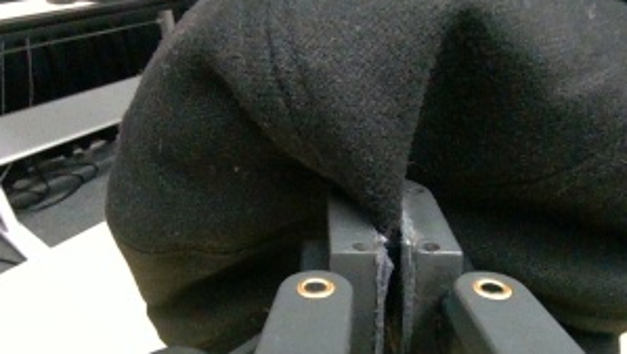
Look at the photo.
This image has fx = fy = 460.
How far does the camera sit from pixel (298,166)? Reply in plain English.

It's roughly 0.100 m from the lens.

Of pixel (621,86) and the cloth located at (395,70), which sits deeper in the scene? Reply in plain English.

Pixel (621,86), it's more distant.

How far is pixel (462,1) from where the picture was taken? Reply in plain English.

Pixel (462,1) sits about 0.081 m away.

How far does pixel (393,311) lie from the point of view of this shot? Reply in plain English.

The depth is 0.088 m.

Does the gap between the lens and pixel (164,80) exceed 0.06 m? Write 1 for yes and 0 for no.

1

